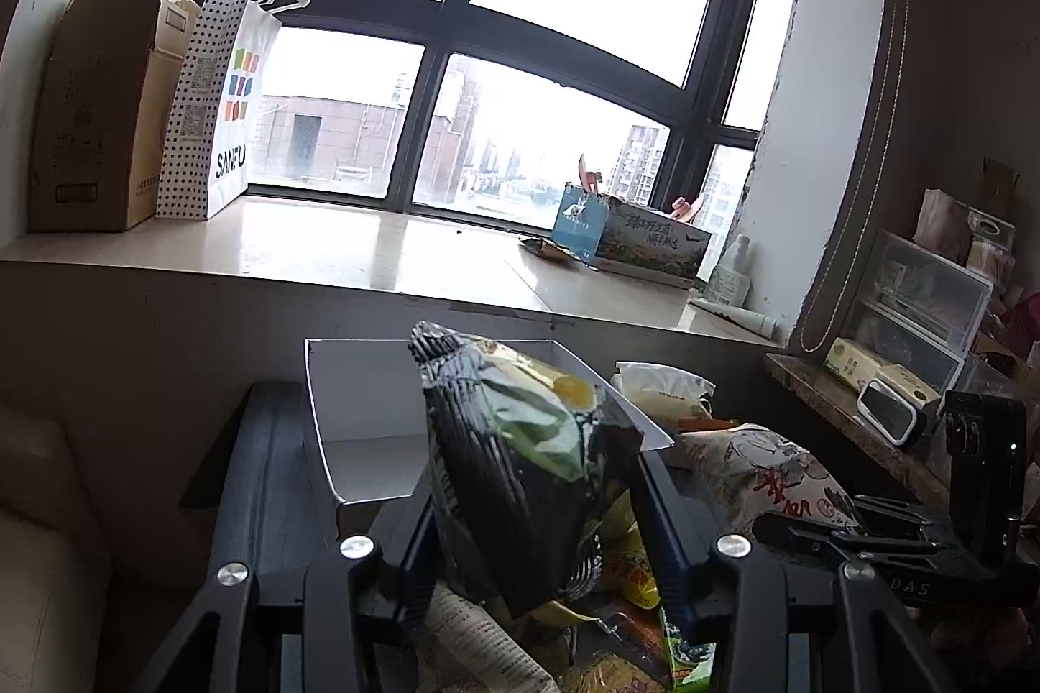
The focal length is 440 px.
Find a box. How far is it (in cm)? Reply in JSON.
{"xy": [619, 236], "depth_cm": 92.7}
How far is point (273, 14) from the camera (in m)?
0.614
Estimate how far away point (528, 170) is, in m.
1.078
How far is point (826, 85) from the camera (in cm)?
71.3
